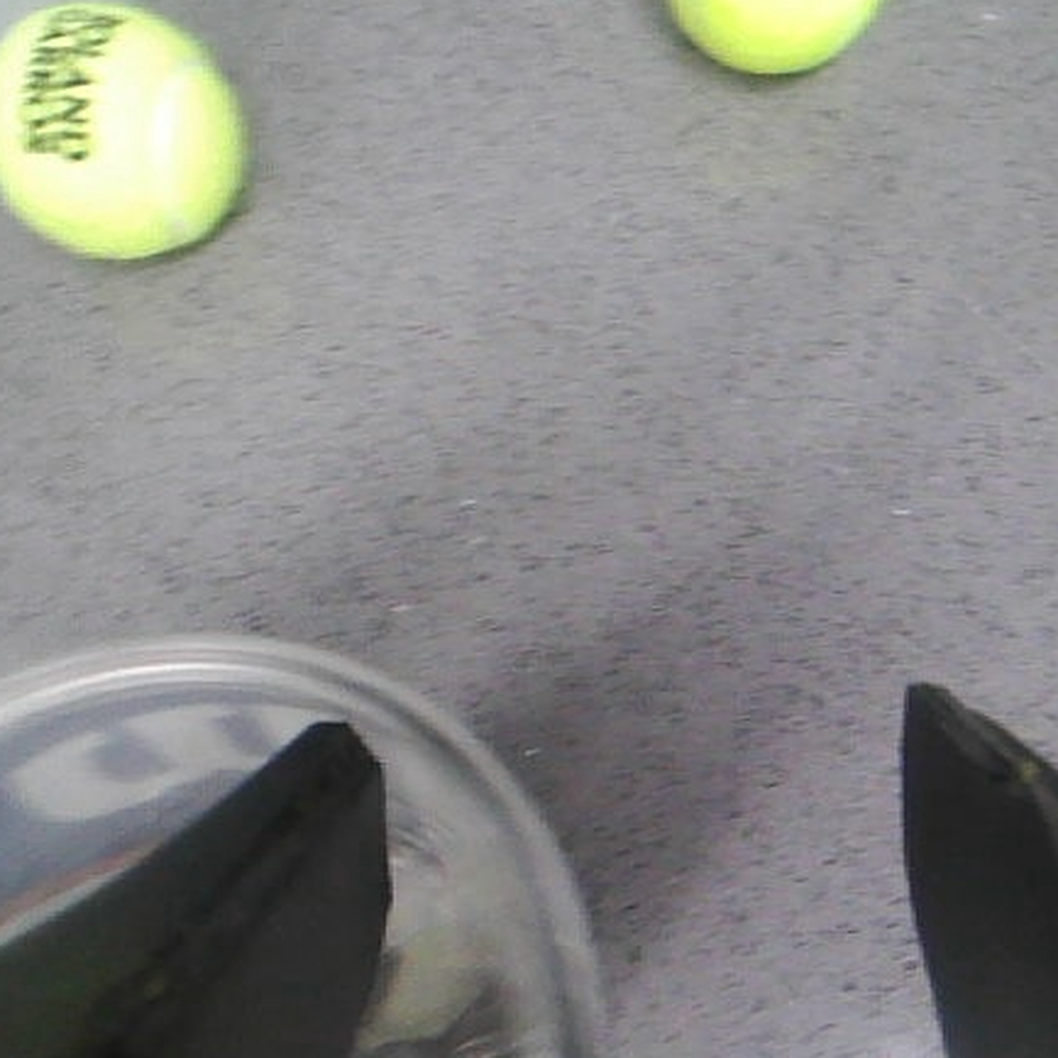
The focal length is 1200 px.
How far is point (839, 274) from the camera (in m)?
0.360
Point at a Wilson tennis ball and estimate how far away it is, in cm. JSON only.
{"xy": [756, 30], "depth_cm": 35.8}
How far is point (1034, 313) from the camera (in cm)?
35.8
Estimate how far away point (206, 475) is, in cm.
32.9
